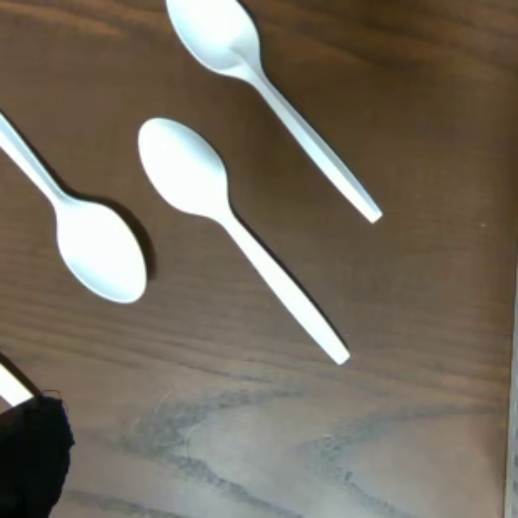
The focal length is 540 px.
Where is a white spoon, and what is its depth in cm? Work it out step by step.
Pixel: (180, 159)
Opposite edges: (146, 124), (347, 359)
Apparent span = √((347 − 146)² + (359 − 124)²) = 309 px
Real span ≈ 16.9 cm
Distance = focal length × real span / apparent span = 540 × 16.9 / 309 = 29.5 cm
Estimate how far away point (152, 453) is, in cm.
28.9
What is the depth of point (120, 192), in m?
0.294
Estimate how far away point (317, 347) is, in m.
0.294
